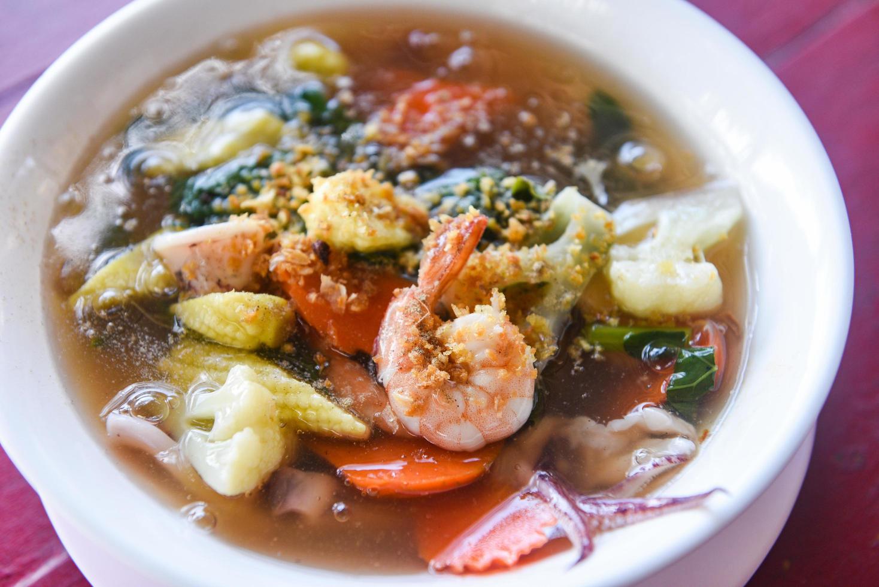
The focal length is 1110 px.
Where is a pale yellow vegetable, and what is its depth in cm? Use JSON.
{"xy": [272, 379], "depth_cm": 24.8}
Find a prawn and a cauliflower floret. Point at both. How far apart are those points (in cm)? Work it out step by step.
Prawn: pixel (454, 354), depth ~ 23.6 cm
Cauliflower floret: pixel (670, 253), depth ~ 27.1 cm
Offset in the image plane ~ 5.8 cm
Depth offset = 27.1 - 23.6 = 3.5 cm
Distance = sqrt(offset in the image plane**2 + depth offset**2) = sqrt(5.8**2 + 3.5**2) = 6.8 cm
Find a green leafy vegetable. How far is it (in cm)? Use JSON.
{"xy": [485, 197], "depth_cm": 28.0}
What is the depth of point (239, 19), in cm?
30.0
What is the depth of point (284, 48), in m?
0.31
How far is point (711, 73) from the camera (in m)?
0.28
